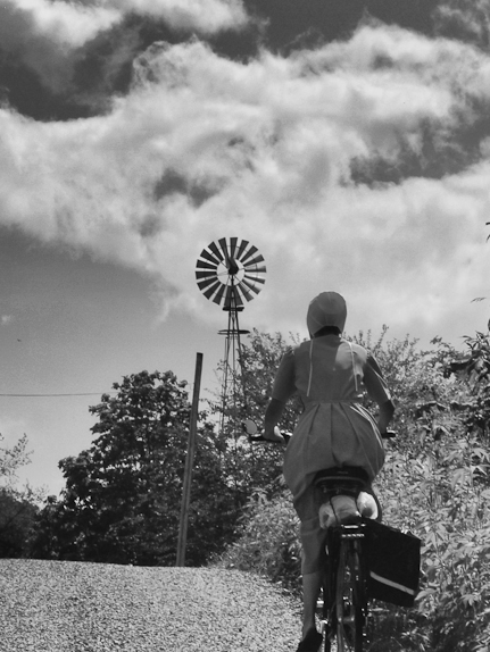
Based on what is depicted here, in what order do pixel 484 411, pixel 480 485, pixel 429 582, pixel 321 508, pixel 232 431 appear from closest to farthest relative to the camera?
pixel 321 508 → pixel 429 582 → pixel 480 485 → pixel 484 411 → pixel 232 431

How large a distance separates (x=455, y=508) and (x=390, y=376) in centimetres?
2059

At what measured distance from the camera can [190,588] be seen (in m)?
9.30

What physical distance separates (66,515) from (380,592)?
1631 inches

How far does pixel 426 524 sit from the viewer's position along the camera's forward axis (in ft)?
22.8

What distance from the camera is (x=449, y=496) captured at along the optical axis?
7.99m

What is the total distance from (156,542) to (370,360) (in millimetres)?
37290

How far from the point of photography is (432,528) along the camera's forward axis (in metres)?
6.86

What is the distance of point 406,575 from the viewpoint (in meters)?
5.03

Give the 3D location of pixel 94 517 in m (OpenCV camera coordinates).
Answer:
(-6.36, 8.12, 44.54)

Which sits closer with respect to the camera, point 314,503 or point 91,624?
point 314,503

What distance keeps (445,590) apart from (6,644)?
273 centimetres

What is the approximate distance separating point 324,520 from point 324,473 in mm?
284

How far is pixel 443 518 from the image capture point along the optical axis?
701cm

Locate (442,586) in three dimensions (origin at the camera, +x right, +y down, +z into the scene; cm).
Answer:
(118, 156, 621)

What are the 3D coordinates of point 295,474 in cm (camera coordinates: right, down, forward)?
(27, 80, 561)

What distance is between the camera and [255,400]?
28.1 metres

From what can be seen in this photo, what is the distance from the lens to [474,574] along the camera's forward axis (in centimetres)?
603

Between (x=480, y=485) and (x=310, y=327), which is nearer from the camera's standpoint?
(x=310, y=327)

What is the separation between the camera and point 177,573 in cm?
1068

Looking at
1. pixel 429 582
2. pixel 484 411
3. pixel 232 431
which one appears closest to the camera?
pixel 429 582

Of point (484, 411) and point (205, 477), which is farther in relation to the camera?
point (205, 477)

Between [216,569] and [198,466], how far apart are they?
101 ft
